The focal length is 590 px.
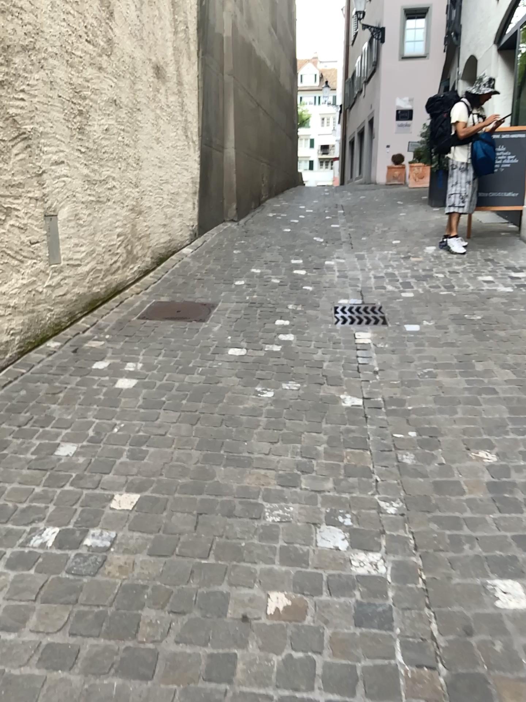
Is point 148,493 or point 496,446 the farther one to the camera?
point 496,446

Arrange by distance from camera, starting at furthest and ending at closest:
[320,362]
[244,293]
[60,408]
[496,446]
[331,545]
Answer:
[244,293], [320,362], [60,408], [496,446], [331,545]

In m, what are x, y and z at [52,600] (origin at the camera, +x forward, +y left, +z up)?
(1.67, 0.60, -0.73)

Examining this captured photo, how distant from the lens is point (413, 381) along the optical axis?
10.2ft

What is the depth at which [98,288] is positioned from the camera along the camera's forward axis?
4168mm

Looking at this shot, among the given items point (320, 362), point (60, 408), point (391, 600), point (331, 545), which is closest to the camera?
point (391, 600)

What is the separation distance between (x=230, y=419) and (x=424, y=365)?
4.10 ft

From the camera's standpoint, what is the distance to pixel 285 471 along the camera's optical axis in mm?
2312

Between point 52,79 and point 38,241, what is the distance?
100 centimetres

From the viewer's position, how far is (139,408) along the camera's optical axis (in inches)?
110

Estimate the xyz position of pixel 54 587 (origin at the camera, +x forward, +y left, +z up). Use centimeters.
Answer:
(172, 60, -71)

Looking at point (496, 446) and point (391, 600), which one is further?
point (496, 446)

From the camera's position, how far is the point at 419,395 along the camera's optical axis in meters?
2.96

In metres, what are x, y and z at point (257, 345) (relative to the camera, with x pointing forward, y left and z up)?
(3.59, 0.03, -0.01)

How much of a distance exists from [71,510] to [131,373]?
3.97 ft

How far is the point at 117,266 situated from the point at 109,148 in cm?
86

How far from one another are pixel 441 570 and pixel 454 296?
10.2ft

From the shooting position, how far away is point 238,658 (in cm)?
151

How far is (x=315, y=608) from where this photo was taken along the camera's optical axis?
5.44 feet

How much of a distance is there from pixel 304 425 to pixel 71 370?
4.42 ft

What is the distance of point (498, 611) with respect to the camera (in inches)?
65.2

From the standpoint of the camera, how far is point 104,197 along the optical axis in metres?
4.22

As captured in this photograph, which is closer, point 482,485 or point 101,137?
point 482,485
